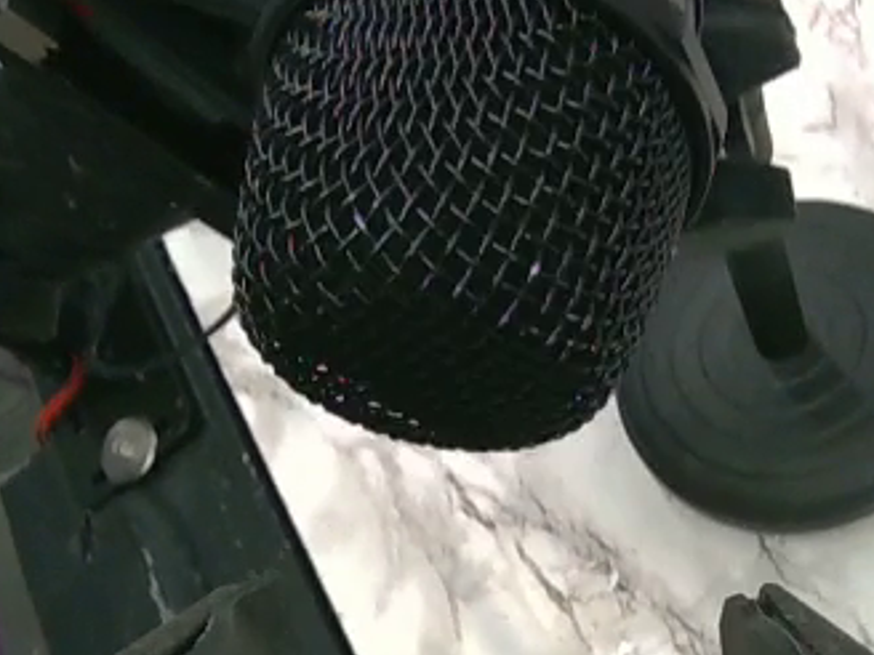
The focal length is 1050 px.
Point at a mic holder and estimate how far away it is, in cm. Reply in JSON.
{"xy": [798, 382], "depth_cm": 32.2}
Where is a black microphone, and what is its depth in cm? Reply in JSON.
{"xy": [491, 129], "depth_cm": 8.7}
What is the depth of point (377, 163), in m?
0.09
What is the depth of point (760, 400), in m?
0.33
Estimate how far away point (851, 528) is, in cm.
32.5
